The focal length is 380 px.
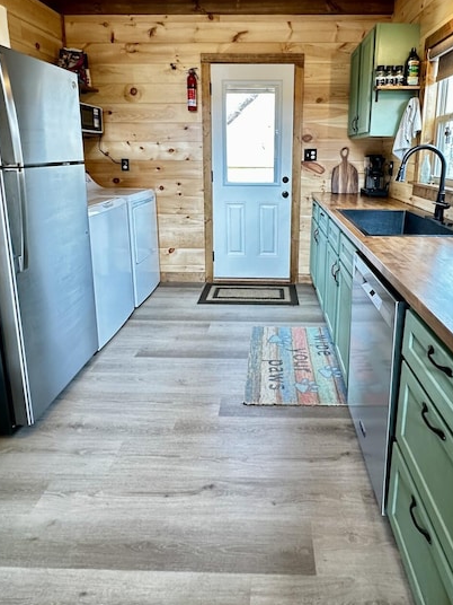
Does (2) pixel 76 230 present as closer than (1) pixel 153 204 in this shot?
Yes

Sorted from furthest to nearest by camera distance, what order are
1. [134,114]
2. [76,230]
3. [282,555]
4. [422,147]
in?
[134,114] > [76,230] > [422,147] > [282,555]

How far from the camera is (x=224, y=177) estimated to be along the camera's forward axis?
3.64m

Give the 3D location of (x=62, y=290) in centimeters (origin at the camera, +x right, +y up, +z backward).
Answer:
(-88, 10, -220)

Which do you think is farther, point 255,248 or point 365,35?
point 255,248

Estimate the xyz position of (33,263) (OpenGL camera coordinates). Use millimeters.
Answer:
(-919, 215, -1936)

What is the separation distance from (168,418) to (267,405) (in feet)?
1.72

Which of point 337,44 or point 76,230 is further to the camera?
point 337,44

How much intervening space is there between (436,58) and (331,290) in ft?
5.58

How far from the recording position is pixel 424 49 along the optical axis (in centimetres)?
226

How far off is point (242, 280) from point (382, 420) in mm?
2720

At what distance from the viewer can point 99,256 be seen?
105 inches

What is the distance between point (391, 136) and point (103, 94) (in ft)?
8.89

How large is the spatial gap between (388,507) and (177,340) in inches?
71.4

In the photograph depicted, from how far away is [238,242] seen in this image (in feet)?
12.7

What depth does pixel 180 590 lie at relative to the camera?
4.65 feet

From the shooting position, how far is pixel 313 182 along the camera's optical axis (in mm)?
3531

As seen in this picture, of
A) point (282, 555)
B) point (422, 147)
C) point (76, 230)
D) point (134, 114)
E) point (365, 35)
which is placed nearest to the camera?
point (282, 555)

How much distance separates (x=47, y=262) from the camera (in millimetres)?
2041

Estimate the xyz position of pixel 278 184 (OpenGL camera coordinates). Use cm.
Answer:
(52, 119, -358)

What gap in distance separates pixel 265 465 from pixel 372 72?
8.61 ft

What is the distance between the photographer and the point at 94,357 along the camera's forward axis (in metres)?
2.76

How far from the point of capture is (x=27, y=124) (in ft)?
5.74
